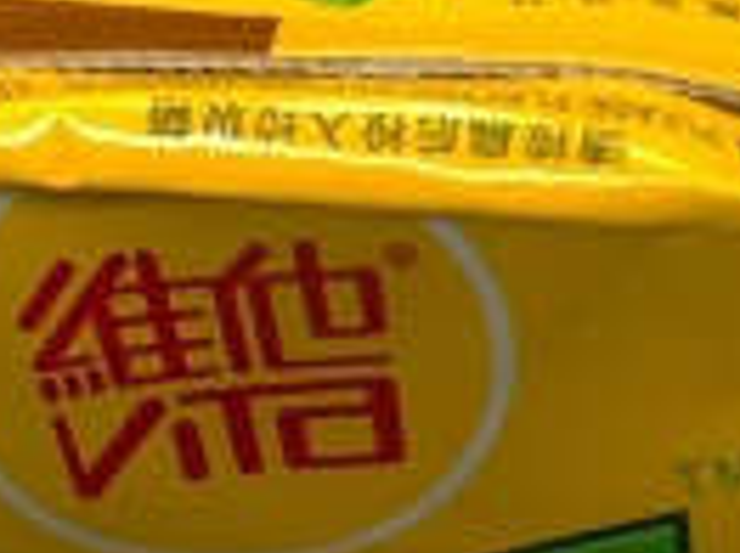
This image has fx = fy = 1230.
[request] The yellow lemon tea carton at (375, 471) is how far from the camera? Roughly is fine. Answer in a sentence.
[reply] Measured from the camera, the yellow lemon tea carton at (375, 471) is 69 millimeters away.
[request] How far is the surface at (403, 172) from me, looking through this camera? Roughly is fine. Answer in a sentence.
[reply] The depth at the surface at (403, 172) is 59 millimeters.
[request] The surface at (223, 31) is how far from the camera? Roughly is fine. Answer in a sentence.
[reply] The surface at (223, 31) lies at roughly 69 millimeters from the camera.
